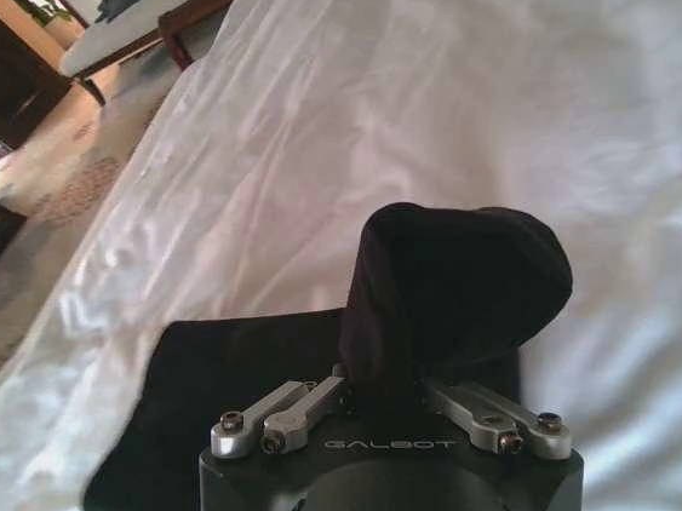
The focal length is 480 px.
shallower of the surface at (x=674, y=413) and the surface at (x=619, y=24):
the surface at (x=674, y=413)
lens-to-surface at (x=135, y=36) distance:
3.1 m
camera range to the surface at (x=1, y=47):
4.1 m
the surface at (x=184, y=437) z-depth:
0.4 m
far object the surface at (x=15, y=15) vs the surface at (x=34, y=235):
the surface at (x=15, y=15)
